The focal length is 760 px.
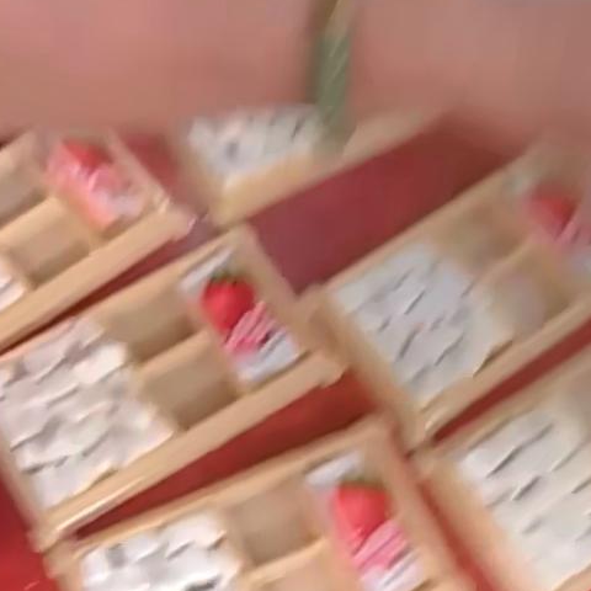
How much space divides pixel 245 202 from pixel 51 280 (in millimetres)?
90

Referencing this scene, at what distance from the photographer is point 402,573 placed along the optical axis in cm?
27.2

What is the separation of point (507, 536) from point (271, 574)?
92 mm

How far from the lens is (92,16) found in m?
0.23

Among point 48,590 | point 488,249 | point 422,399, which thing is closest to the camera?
point 48,590

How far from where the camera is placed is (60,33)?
231 mm

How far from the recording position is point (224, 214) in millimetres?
342

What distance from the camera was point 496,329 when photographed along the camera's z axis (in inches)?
12.57

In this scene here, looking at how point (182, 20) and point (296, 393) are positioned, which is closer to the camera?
point (182, 20)

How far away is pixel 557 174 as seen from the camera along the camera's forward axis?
1.158ft

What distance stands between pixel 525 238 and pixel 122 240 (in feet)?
0.57

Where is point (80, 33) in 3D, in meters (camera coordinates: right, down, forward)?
(-0.062, -0.073, 0.231)

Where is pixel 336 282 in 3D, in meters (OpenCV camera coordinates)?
(0.017, -0.004, 0.325)

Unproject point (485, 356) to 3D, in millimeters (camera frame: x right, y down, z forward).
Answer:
(78, 26, 314)

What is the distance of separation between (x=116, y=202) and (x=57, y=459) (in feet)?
0.38

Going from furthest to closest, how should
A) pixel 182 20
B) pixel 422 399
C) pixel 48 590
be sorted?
pixel 422 399
pixel 48 590
pixel 182 20

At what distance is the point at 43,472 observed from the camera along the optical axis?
28.0 cm

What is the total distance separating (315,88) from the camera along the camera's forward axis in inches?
9.03

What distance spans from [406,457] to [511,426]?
0.04 metres

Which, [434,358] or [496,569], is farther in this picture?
[434,358]

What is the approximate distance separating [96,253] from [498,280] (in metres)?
0.17

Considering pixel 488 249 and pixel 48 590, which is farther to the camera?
pixel 488 249

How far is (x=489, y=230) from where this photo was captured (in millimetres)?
344
